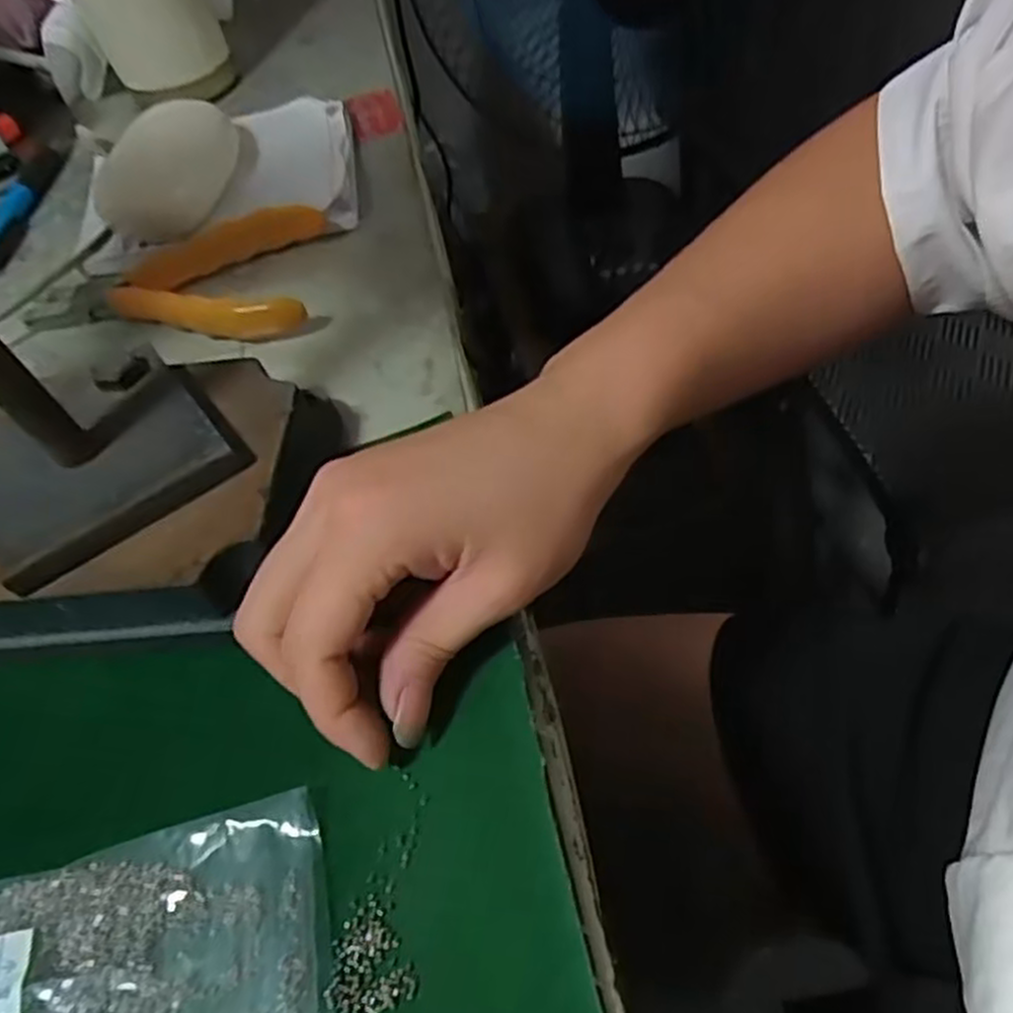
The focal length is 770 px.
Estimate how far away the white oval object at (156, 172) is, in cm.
39.1
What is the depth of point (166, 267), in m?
0.356
